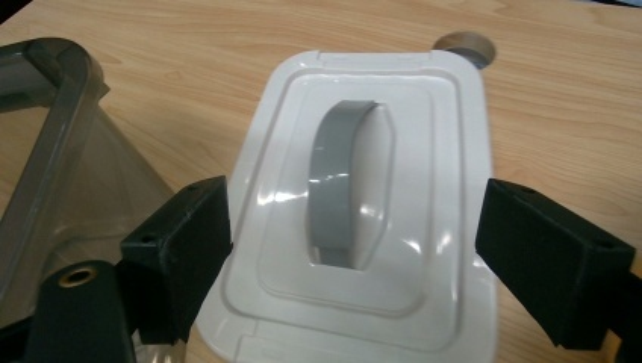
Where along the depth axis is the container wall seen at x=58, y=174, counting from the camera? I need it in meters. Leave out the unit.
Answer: 0.105
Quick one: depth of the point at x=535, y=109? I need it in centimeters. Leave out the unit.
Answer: 23.3
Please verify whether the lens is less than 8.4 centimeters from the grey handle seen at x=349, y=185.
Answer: Nope.
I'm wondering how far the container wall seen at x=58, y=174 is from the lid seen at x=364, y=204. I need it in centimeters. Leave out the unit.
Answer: 16.1
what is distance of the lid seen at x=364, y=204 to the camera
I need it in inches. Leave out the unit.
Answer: 8.6
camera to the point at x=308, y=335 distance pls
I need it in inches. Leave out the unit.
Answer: 7.2
